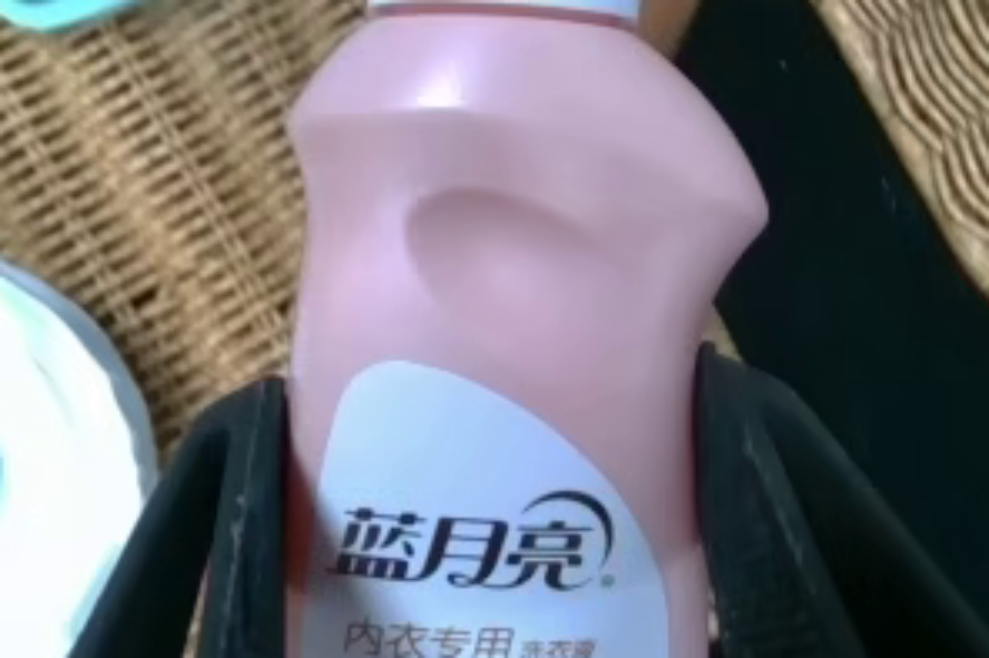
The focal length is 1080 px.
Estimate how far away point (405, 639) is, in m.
0.112
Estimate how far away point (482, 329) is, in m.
0.105
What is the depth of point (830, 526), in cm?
9.7
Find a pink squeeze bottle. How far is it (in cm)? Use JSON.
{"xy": [532, 192], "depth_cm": 10.2}
